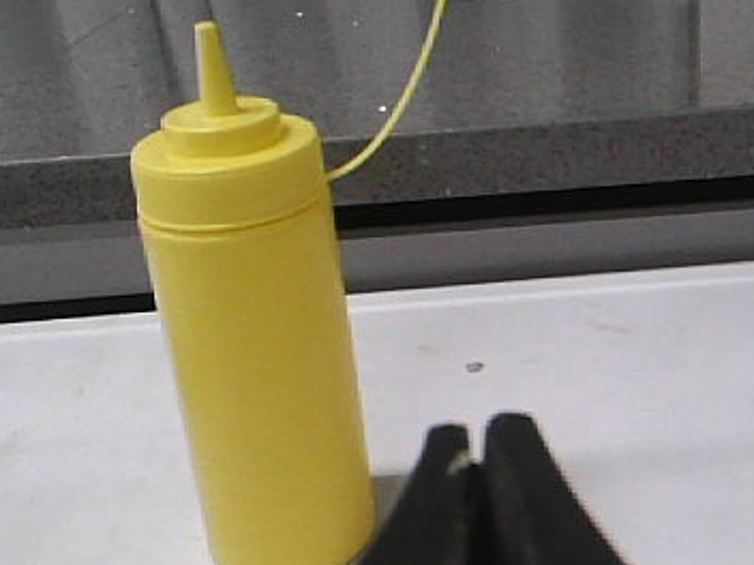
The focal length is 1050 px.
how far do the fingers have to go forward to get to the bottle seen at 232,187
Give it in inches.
8.1 in
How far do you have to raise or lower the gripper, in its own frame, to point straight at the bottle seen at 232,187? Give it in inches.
1.4 in down
